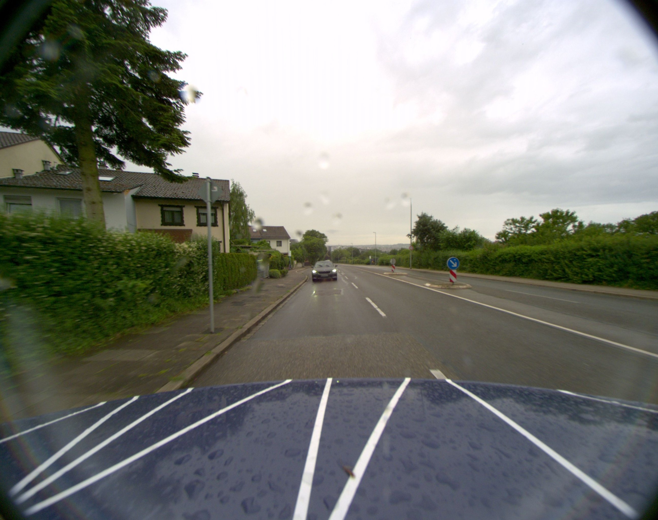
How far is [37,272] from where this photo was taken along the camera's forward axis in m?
3.33

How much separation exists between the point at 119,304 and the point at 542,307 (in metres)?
11.1

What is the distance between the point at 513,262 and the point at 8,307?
22167mm

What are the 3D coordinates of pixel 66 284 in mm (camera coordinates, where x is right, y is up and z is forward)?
(-4197, -349, 3676)

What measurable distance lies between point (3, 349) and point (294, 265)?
4169 cm

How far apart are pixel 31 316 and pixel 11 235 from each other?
3.74 ft

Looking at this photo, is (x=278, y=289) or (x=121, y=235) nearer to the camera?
(x=121, y=235)

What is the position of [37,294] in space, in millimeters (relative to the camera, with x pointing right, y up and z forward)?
(-4174, -455, 3289)

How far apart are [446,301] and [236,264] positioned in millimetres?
9006

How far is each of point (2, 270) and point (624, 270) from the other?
19356mm

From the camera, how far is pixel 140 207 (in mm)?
16470

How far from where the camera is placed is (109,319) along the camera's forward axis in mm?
4458

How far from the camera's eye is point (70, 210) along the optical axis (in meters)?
13.9

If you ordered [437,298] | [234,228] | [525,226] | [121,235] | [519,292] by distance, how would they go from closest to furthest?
1. [121,235]
2. [437,298]
3. [519,292]
4. [525,226]
5. [234,228]

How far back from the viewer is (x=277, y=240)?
50.1 metres

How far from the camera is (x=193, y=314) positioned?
22.2ft

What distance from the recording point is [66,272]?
3.67 meters

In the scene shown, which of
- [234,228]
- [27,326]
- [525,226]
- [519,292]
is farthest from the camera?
[234,228]

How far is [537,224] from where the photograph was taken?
23926 millimetres

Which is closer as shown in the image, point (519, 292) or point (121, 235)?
point (121, 235)

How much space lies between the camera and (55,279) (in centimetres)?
356

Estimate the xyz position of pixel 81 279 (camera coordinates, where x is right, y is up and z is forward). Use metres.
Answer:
(-4.18, -0.28, 3.87)

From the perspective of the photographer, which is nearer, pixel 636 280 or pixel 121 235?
pixel 121 235
